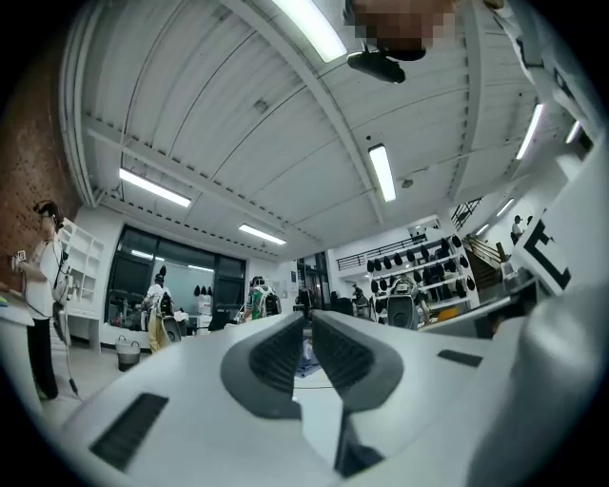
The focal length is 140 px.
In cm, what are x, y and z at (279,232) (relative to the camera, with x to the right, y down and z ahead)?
(-67.6, -26.5, 365.2)

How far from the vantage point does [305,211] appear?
9.683ft

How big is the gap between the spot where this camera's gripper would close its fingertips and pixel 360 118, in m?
2.01

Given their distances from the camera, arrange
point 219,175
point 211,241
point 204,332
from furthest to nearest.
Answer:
point 211,241 → point 204,332 → point 219,175

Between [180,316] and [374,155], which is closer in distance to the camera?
[374,155]

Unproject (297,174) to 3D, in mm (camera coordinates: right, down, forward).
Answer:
(-124, -1042, 2059)

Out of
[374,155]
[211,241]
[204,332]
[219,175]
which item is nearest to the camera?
[374,155]

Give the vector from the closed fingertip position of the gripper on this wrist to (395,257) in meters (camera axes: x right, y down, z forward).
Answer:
(1.842, 0.246, 2.557)

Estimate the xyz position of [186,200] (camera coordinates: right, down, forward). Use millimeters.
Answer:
(-1752, -627, 1703)

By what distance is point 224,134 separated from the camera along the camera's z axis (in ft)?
4.36

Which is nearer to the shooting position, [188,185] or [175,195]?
[175,195]

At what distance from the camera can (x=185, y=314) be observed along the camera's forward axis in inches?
81.13

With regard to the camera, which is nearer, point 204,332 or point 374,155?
point 374,155

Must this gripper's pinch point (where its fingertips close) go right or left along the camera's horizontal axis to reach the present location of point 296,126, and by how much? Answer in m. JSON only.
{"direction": "left", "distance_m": 0.113}

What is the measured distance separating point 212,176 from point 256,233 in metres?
1.36

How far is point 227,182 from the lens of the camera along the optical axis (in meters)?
2.01

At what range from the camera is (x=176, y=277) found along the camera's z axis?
2.67 metres

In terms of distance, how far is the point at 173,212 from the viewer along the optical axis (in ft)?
7.85

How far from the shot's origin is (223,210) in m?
2.63

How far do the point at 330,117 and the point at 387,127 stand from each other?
0.83 m

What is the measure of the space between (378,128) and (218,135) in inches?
76.96

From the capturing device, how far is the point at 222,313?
2.57m

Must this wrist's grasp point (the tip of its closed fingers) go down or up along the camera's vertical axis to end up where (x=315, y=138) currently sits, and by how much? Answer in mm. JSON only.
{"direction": "up", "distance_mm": 1342}

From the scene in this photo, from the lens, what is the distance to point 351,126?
1385 millimetres

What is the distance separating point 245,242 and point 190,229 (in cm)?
151.3

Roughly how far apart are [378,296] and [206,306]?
3.70m

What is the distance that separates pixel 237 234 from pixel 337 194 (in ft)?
8.81
